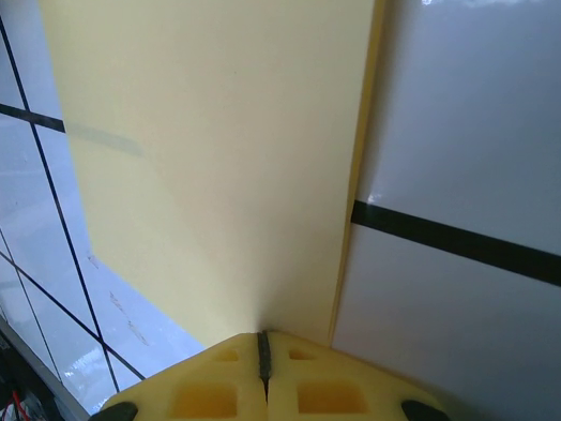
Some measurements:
Prompt: I need to know: is the surface at (85,344) nearer the camera than the surface at (434,289) is?
Response: no

Prompt: What depth would a depth sensor at the camera report for the surface at (285,160)? (Unit: cm)
Response: 7.0cm

Prompt: How much is the distance from the surface at (285,160) to the surface at (115,327)? (Unit: cm)
Response: 12.5cm

Prompt: What's the depth to the surface at (211,378)? (Unit: cm)
Response: 7.0cm

Prompt: Distance of the surface at (115,327) from the lens? (Unit: cm)
Response: 16.2cm

